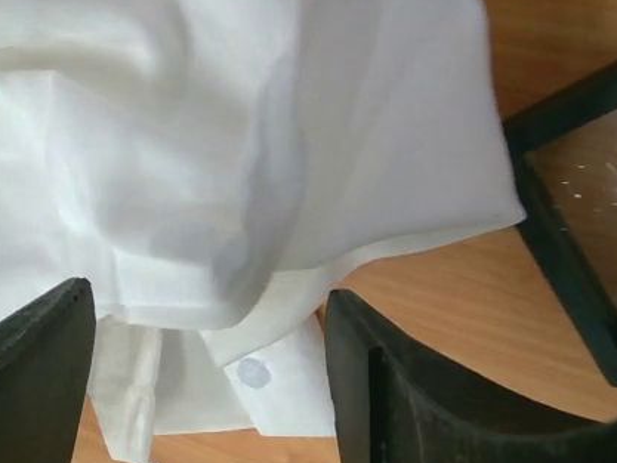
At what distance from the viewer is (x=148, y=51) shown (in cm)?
17.3

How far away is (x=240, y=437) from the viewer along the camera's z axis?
248mm

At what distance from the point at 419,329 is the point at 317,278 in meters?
0.05

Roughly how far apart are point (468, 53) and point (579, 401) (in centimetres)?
11.1

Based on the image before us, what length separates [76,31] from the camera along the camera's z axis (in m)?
0.17

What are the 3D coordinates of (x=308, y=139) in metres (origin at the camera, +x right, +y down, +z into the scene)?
(0.000, -0.018, 0.128)

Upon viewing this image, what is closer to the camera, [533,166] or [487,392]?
[487,392]

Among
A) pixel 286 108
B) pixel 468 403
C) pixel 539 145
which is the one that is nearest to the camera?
pixel 468 403

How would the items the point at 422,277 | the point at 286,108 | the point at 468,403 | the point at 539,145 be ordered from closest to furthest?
the point at 468,403 → the point at 286,108 → the point at 539,145 → the point at 422,277

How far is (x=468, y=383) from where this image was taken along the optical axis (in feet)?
0.30

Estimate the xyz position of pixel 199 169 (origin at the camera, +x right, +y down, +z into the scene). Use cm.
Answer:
(-3.0, -1.7, 16.9)

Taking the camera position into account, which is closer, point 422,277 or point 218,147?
point 218,147

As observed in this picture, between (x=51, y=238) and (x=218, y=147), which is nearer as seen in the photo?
(x=218, y=147)

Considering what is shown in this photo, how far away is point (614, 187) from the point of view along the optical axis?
0.17 metres

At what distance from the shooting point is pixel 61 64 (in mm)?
175

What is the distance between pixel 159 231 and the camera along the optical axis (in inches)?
6.46

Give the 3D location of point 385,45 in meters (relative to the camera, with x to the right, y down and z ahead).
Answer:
(0.015, -0.038, 0.131)

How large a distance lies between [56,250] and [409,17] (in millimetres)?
137

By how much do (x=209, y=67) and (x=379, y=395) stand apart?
112mm

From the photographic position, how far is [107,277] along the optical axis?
0.17 meters

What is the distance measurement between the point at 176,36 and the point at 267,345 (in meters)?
0.10

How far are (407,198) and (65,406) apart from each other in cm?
8.3

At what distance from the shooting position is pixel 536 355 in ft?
0.63
